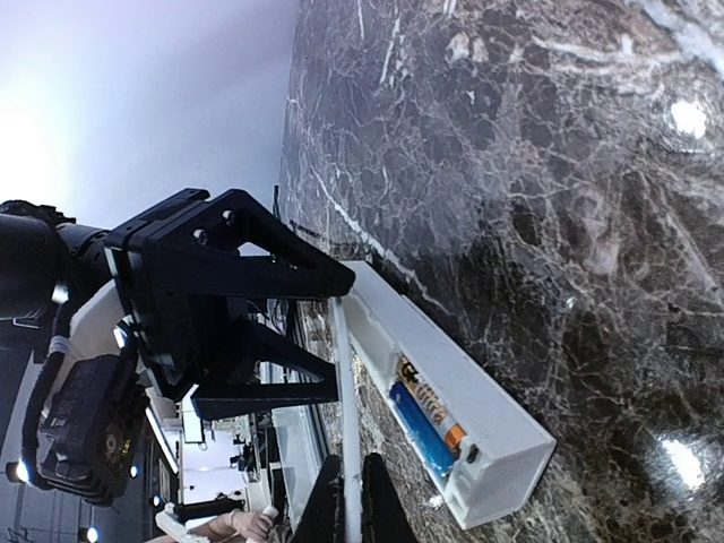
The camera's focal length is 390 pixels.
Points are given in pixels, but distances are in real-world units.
The estimated distance from the spot at pixel [205, 43] to the spot at pixel [402, 384] is 610 millimeters.
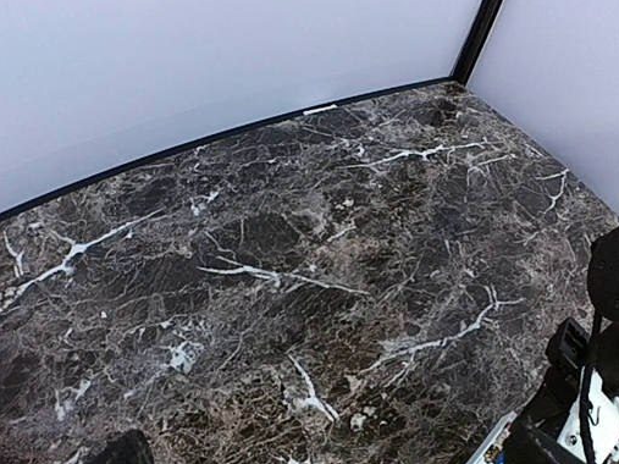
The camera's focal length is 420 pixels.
The estimated distance from the spot at pixel [235, 86] to the spot at pixel [520, 170] is 461 millimeters.
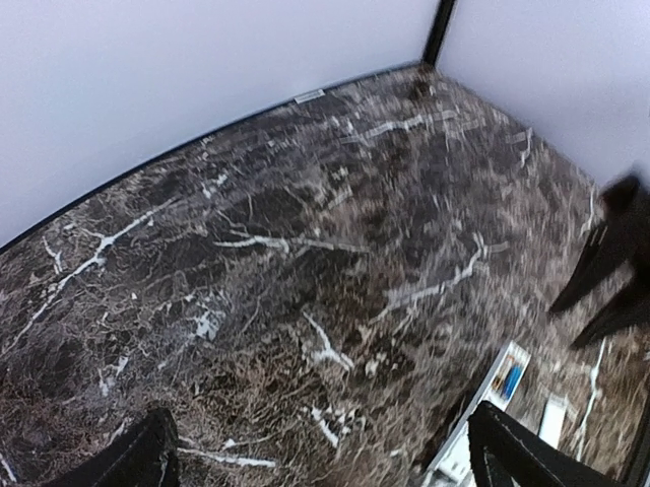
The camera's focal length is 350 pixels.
The estimated distance from the spot at pixel [208, 297] to the spot at pixel [534, 380] is 354 millimeters.
